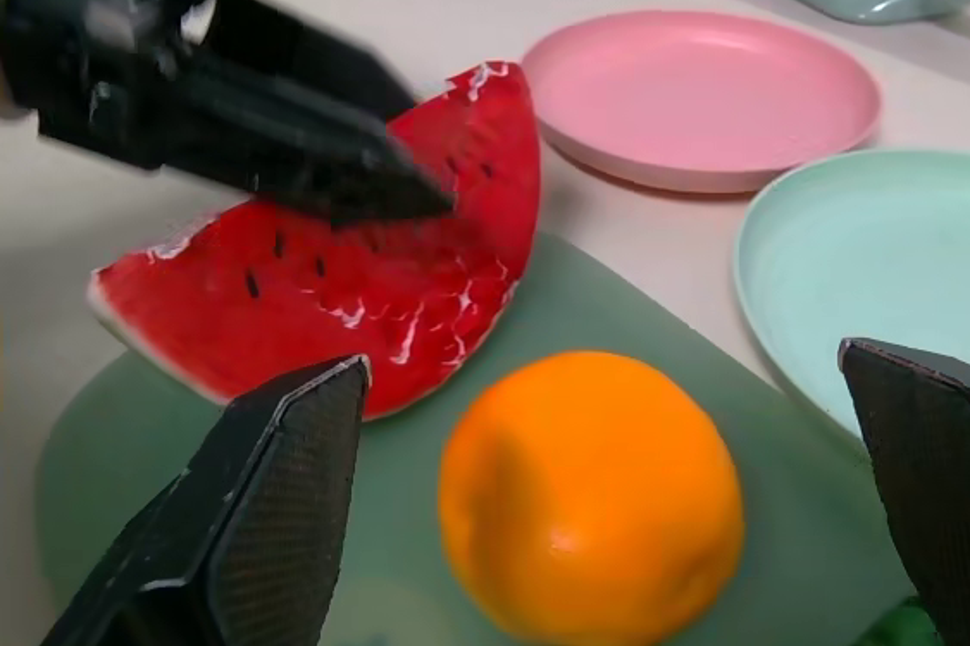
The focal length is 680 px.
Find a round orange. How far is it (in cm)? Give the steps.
Position in the image: (591, 500)
Endpoints: (520, 370), (656, 642)
Span in pixels = √((656 − 520)² + (642 − 370)²) = 304 px
True span ≈ 7.0 cm
Distance from the camera = focal length × true span ÷ span in pixels = 680 × 7.0 ÷ 304 = 15.7 cm
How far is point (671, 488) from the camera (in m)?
0.15
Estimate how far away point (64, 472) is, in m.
0.21
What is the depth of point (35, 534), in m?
0.20
